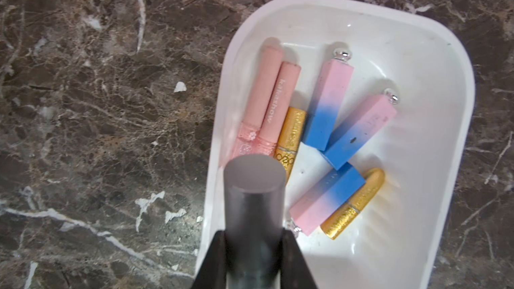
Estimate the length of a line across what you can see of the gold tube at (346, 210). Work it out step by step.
Real span: about 7.4 cm
Opposite edges: (326, 234), (382, 170)
Apparent span = sqrt((382 - 326)^2 + (234 - 170)^2) = 85 px
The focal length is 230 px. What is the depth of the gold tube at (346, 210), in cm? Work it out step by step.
Distance = focal length * real span / apparent span = 230 * 7.4 / 85 = 20.0 cm
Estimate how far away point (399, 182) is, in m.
0.192
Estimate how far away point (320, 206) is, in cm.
19.6
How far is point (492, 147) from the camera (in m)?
0.228
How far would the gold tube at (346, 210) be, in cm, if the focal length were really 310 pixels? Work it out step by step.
Distance = focal length * real span / apparent span = 310 * 7.4 / 85 = 27.0 cm
